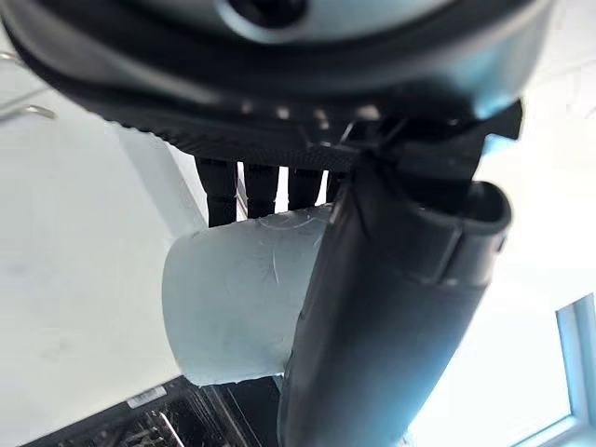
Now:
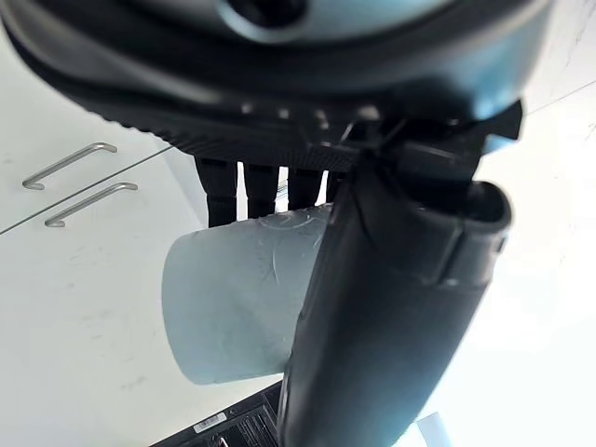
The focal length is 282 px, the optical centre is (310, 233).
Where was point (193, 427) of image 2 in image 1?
[126, 403]
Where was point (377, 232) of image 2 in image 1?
on the gripper
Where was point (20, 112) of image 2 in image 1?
out of view
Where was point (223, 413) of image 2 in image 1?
[162, 387]
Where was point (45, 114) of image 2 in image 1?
out of view
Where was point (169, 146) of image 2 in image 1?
hidden
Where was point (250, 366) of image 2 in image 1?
moved
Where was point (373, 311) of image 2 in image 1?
on the gripper
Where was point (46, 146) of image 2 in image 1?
out of view
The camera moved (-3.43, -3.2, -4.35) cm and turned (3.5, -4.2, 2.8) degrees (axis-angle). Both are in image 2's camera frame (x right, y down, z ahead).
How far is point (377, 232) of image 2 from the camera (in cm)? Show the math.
In image 1: it moves with the camera, so can't triangulate
Estimated depth ~ 5.2 cm
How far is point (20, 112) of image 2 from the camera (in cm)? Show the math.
In image 1: out of view, so can't triangulate
Estimated depth ~ 42.3 cm
